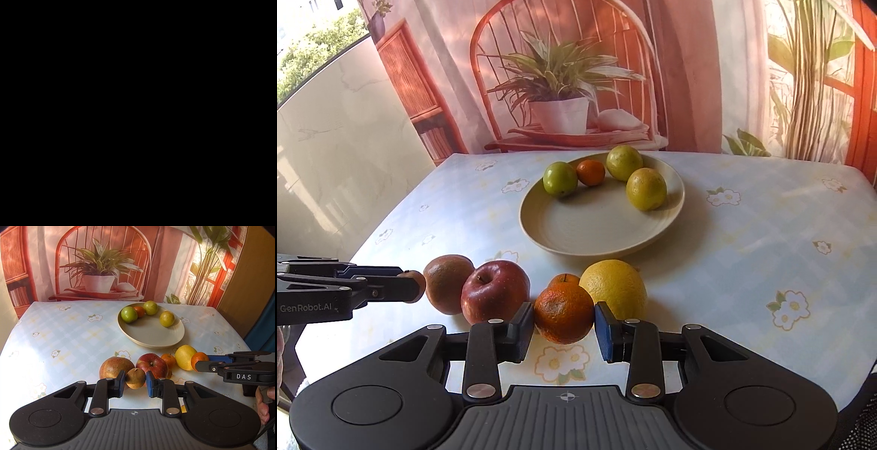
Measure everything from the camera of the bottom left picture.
Estimate how far the spot at pixel 78,340 lies from the small fruit at pixel 136,378 in the physical scene. Measure in cm. 22.2 centimeters
I need to know which is nearer the camera, the small fruit at pixel 136,378 or the spot at pixel 214,321. The small fruit at pixel 136,378
What's the straight distance from the spot at pixel 43,338 over to the spot at pixel 214,321, in cm? 62.5 centimeters
Need depth of the spot at pixel 48,295 from the camera. Measure in cm. 48.7 centimeters
What's the straight distance from the spot at pixel 48,295 over to the spot at pixel 182,373, in cm? 64.2 centimeters
